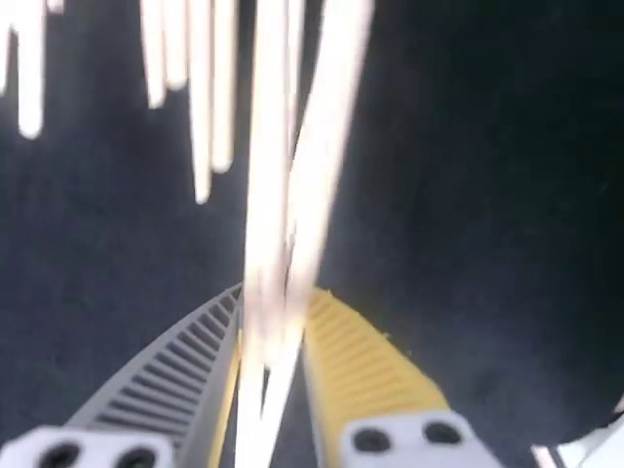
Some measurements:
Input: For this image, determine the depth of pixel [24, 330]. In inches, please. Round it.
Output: It's roughly 7 in from the lens.
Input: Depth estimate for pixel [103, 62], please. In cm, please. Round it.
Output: It's roughly 13 cm from the lens.
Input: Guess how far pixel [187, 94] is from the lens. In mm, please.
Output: About 133 mm.
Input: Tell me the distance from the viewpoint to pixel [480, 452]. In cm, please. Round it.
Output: 7 cm.
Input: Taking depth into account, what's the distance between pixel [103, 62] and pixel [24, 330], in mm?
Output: Straight line: 107 mm.
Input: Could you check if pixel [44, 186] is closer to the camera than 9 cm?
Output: nope
